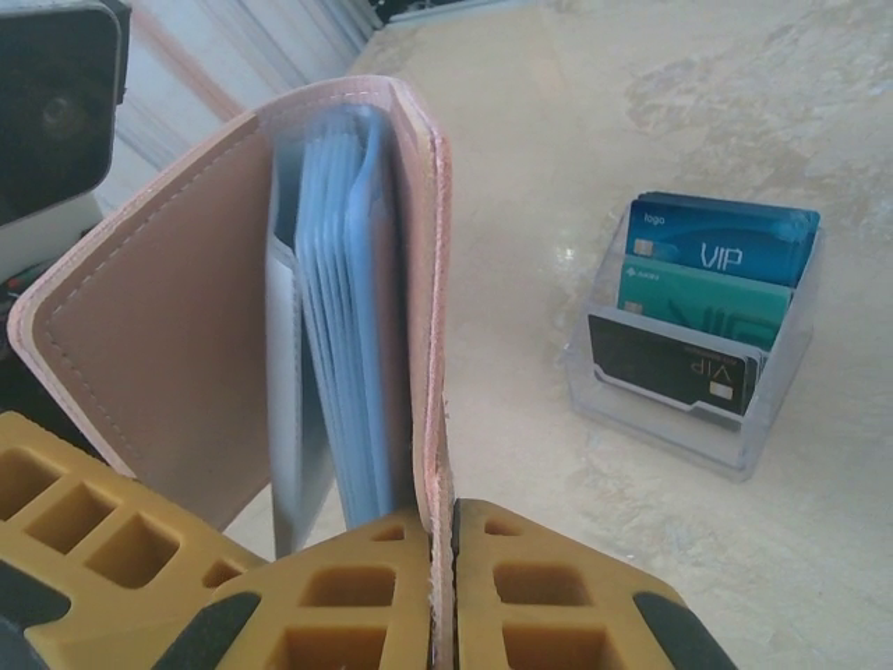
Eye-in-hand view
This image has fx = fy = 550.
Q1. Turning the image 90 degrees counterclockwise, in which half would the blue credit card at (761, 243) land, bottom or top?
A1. top

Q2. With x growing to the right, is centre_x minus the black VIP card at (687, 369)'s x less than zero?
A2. yes

